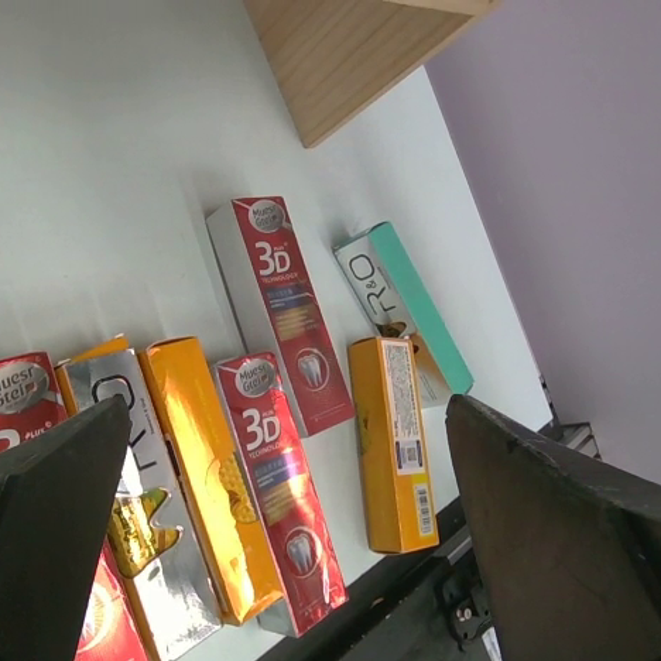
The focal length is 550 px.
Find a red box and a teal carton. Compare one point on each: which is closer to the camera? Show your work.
Red box: pixel (276, 465), depth ≈ 40.1 cm
Teal carton: pixel (376, 264), depth ≈ 51.9 cm
Compare the depths: 40.1 < 51.9
Closer: red box
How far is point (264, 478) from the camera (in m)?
0.391
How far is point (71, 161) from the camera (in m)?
0.396
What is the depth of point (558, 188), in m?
0.737
